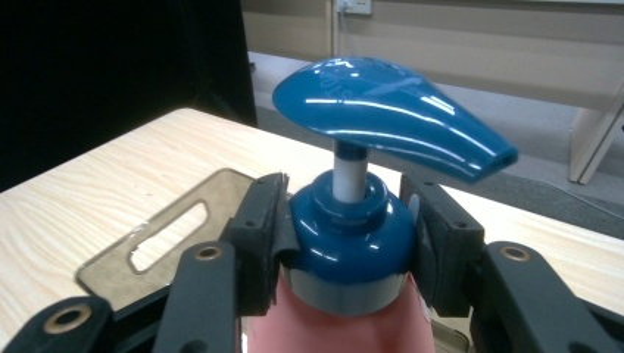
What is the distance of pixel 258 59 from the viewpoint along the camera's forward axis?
2.932 metres

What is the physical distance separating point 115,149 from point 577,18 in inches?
58.81

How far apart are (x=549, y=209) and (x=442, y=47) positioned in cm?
82.1

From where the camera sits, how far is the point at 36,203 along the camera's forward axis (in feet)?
1.368

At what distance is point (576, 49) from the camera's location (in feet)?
3.856

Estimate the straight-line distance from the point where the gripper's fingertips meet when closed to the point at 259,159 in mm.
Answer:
374

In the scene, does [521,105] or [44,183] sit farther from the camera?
[521,105]

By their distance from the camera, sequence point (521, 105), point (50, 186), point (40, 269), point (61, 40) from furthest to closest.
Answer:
point (521, 105) > point (61, 40) > point (50, 186) > point (40, 269)

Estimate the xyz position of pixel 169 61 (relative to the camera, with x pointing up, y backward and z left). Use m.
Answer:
(0.471, -1.301, 0.579)

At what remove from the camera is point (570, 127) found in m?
1.787

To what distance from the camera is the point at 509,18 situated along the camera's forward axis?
1224 mm

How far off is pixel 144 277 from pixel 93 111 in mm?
1030

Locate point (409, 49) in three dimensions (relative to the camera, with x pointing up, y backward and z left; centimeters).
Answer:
(59.5, -149.3, -46.0)

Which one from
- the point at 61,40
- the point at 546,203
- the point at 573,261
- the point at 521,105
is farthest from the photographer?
the point at 521,105

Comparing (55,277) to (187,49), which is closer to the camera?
(55,277)

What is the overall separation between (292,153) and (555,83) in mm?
1316

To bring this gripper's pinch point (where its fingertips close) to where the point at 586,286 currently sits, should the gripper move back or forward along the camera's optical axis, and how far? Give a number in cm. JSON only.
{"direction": "forward", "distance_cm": 17.4}

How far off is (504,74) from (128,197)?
4.849 ft

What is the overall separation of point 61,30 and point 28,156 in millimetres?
383

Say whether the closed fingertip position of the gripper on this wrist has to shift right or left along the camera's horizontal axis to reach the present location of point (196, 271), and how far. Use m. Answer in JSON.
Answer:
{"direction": "left", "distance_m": 0.030}

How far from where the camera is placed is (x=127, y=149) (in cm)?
51.7

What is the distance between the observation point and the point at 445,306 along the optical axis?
0.071 m

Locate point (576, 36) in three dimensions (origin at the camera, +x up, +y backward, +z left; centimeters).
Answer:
(51.1, -115.6, -96.2)

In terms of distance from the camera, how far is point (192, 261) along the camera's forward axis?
0.200ft

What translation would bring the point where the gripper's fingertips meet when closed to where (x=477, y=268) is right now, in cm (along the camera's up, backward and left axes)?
(-1.3, 4.6, -2.6)

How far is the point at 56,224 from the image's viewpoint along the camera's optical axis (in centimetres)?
38.3

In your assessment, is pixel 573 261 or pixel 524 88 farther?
pixel 524 88
